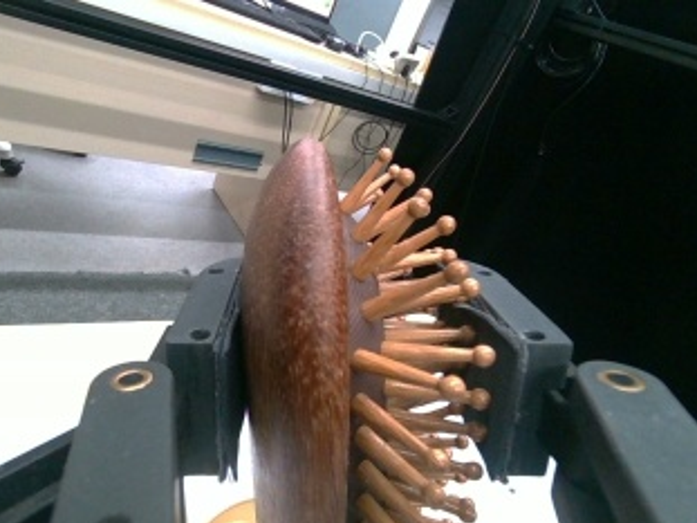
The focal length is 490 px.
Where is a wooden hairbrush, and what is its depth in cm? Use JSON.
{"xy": [337, 375], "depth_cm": 7.1}
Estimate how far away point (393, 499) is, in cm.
8.3
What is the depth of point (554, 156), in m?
1.267
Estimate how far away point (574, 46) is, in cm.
116.9
